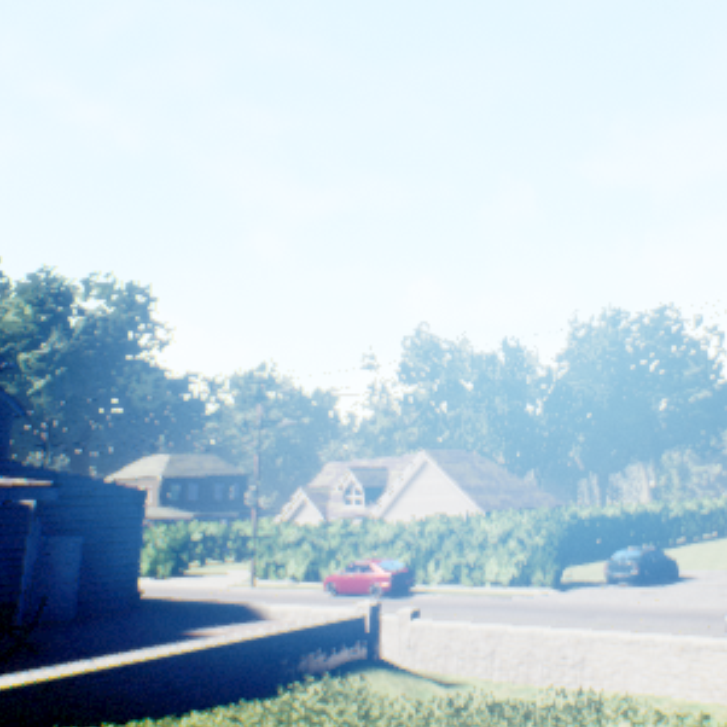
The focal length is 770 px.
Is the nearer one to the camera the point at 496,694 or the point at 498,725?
the point at 498,725

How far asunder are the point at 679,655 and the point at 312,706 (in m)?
7.43

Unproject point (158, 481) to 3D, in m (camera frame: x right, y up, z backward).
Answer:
(-19.00, -11.20, -84.31)

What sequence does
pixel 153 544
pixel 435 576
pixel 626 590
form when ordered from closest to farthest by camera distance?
pixel 626 590 → pixel 435 576 → pixel 153 544

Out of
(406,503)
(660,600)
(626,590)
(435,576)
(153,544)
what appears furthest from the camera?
(153,544)

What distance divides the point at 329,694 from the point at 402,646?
593cm

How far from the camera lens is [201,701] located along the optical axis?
16052 mm

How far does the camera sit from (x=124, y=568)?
26.2m

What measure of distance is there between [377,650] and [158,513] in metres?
65.2

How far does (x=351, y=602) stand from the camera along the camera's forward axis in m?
37.2

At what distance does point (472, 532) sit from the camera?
39871 mm

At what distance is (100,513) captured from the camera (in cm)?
2589

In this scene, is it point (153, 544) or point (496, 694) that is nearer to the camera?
point (496, 694)

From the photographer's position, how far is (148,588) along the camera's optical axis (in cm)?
5164

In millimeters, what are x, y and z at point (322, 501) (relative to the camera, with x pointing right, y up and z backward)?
(-2313, -10418, -63698)

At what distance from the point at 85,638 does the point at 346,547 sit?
26493mm

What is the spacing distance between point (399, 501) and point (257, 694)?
4087 centimetres

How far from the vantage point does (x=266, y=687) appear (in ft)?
55.9

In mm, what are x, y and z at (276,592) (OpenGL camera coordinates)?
(-3854, -11751, -43938)

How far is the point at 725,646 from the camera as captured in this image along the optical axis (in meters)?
15.3

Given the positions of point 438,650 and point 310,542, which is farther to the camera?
point 310,542

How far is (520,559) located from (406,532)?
275 inches

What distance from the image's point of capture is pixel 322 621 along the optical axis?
18141 mm
